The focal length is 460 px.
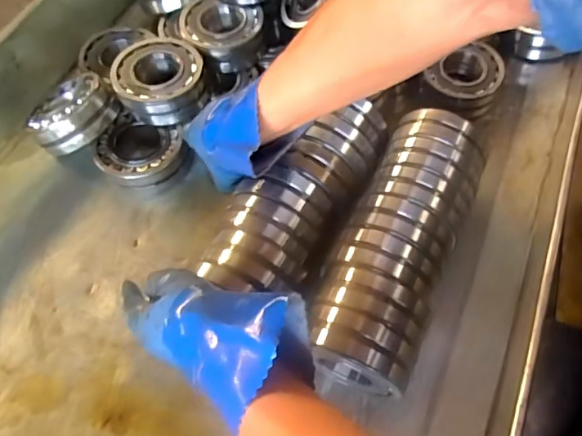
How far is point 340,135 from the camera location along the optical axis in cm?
51.9

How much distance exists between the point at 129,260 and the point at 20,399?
18.4cm

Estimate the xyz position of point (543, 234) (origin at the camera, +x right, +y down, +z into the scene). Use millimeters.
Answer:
(319, 21, 551)

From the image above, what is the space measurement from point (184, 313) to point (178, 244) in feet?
0.777

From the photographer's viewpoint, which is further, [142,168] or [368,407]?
[142,168]

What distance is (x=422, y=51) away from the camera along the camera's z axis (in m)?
0.328

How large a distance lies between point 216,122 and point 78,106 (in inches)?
9.49

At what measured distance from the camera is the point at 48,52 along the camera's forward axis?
2.567 ft

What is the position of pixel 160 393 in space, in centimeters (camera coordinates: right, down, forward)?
(-13.6, 18.8, 49.9)

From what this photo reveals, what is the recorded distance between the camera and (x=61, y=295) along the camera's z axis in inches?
22.67

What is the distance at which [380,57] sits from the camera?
337mm

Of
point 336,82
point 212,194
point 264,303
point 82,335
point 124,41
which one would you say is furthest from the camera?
point 124,41

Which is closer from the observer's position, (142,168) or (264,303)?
(264,303)

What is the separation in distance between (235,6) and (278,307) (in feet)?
1.719

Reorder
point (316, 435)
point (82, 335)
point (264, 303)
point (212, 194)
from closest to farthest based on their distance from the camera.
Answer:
1. point (316, 435)
2. point (264, 303)
3. point (82, 335)
4. point (212, 194)

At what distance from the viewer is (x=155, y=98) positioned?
2.048 ft

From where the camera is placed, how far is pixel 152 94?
2.055ft

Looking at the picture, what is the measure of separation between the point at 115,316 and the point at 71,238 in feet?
0.407

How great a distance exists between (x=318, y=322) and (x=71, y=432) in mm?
291

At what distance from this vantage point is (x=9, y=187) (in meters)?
0.657

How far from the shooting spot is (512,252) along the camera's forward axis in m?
0.541

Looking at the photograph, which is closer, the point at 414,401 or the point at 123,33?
the point at 414,401

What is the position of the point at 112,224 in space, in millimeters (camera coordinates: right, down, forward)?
(-221, 11, 616)
